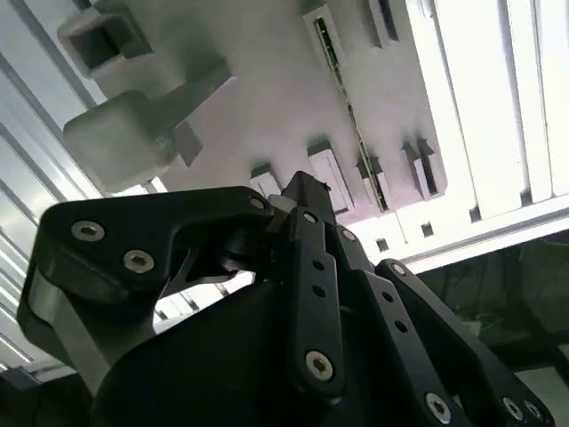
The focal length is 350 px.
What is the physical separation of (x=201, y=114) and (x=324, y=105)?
0.286ft

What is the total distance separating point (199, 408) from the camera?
0.056m

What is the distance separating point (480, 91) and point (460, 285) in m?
1.270

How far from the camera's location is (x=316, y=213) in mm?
131

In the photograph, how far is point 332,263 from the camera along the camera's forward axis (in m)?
0.100

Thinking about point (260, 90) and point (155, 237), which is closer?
point (155, 237)

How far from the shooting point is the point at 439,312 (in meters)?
0.106

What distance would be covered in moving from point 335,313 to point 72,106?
26.7 cm

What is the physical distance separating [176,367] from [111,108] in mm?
90

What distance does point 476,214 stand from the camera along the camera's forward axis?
0.294 m

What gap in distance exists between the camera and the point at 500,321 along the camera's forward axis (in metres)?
1.422

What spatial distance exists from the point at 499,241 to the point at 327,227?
9.42 inches

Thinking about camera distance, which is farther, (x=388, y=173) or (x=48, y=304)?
(x=388, y=173)

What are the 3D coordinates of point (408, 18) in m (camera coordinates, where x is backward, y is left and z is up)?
(-0.215, -0.077, 0.118)

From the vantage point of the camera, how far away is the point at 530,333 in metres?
1.447

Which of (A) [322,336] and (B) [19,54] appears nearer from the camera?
(A) [322,336]

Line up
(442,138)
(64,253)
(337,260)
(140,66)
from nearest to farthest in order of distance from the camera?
1. (64,253)
2. (337,260)
3. (140,66)
4. (442,138)

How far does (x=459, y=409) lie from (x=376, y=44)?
0.693 ft

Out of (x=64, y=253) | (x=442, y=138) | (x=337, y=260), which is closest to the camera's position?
(x=64, y=253)

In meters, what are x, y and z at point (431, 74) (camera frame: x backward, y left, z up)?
(-0.237, -0.101, 0.092)

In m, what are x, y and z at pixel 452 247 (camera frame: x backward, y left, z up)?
(-0.311, -0.151, -0.033)

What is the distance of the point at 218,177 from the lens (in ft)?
0.907

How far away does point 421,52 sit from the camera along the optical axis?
23.0cm
